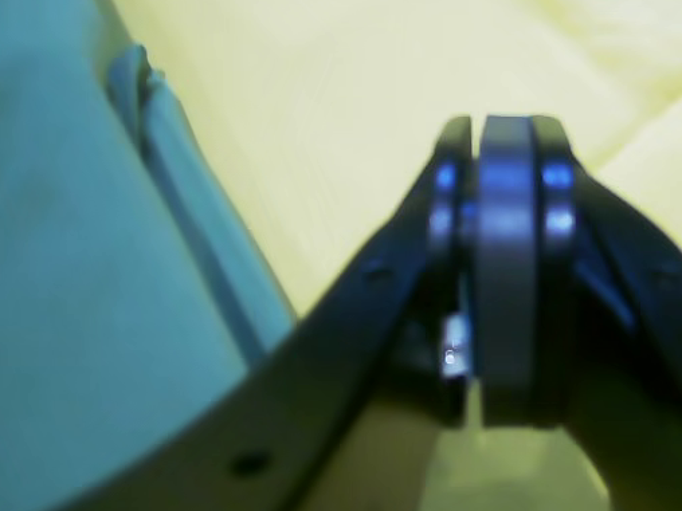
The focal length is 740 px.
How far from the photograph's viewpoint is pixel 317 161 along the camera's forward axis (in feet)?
0.810

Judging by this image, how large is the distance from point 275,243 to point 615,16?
5.67 inches

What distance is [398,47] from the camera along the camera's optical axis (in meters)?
0.252

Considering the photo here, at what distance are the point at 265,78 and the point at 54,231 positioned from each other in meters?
0.077

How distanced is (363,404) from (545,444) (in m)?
0.174

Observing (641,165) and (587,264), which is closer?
(587,264)

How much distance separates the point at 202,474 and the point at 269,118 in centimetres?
19.9

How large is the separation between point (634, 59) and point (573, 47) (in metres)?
0.023

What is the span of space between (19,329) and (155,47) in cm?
9.5

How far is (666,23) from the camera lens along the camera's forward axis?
24.7 cm

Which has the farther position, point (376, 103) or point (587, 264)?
point (376, 103)

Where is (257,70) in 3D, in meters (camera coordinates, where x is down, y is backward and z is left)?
(-0.062, -0.254, 0.026)

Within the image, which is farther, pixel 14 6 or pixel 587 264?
pixel 14 6

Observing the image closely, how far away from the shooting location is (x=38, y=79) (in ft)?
0.789

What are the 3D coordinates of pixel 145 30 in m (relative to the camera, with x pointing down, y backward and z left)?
(-0.075, -0.258, 0.062)

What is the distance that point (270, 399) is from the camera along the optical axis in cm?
7.0

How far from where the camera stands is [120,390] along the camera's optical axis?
233 mm

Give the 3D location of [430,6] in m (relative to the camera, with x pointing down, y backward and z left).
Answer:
(-0.088, -0.254, -0.031)

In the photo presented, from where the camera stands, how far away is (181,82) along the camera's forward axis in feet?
0.833

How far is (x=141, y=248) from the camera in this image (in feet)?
0.775

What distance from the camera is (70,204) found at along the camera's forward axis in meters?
0.238
